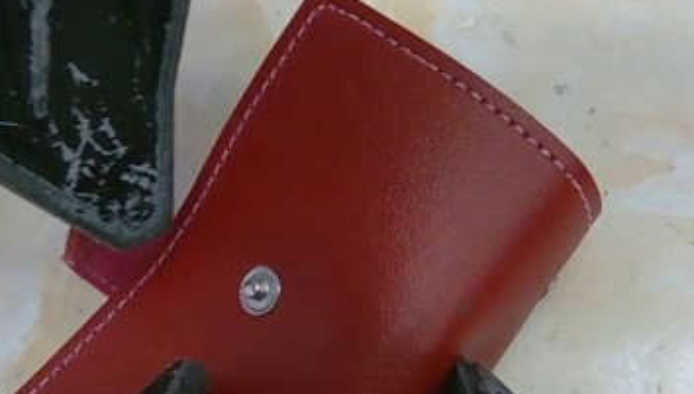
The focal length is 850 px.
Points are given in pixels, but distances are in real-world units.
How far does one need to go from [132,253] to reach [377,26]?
2.42 inches

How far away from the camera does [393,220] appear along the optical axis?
14.7 centimetres

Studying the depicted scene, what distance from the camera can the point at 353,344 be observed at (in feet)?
0.47

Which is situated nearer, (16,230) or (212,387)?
(212,387)

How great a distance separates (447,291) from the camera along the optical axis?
143 mm

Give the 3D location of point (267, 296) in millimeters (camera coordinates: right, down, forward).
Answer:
(-14, 18, 149)

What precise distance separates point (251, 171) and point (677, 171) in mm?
89

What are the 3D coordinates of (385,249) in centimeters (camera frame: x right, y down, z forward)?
(0.6, 0.9, 14.6)

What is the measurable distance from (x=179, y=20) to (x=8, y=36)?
0.087 ft

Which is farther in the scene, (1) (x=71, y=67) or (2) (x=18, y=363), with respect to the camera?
(2) (x=18, y=363)

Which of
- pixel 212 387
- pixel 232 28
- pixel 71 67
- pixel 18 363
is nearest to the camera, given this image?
pixel 71 67

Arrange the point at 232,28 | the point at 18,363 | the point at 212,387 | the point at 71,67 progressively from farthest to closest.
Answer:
the point at 232,28, the point at 18,363, the point at 212,387, the point at 71,67

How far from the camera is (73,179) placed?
12.5cm

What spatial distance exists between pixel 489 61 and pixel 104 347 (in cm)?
10.7

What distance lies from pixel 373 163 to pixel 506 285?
31 mm

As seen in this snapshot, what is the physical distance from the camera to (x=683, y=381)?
0.16 m

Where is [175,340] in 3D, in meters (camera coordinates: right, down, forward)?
(-0.031, 0.026, 0.151)

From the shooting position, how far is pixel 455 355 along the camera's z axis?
0.14 m

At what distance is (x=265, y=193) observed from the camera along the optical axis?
0.15 metres

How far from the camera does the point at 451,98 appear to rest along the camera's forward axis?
0.15m

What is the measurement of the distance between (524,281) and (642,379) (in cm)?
3.5

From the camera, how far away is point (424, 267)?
0.473ft
